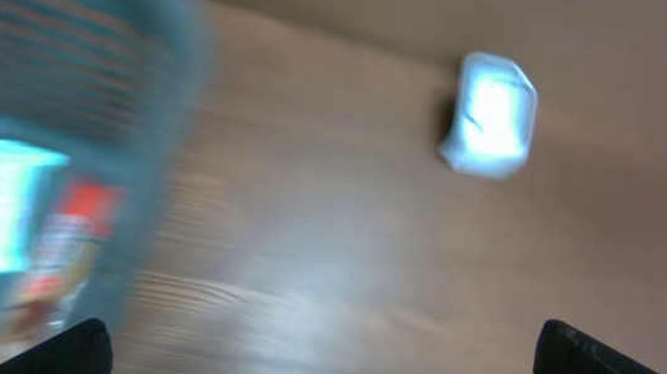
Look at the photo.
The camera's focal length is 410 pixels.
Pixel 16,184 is 5.7 centimeters above the work surface.
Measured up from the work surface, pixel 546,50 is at 8.7 centimeters.
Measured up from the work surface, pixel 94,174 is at 2.9 centimeters.
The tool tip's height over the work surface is 37.5 centimeters.
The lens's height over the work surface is 47.3 centimeters.
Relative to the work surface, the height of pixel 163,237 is 0.0 centimeters.
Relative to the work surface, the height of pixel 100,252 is 2.4 centimeters.
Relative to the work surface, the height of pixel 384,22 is 4.0 centimeters.
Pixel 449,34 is 5.8 centimeters above the work surface.
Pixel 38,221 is 5.4 centimeters above the work surface.
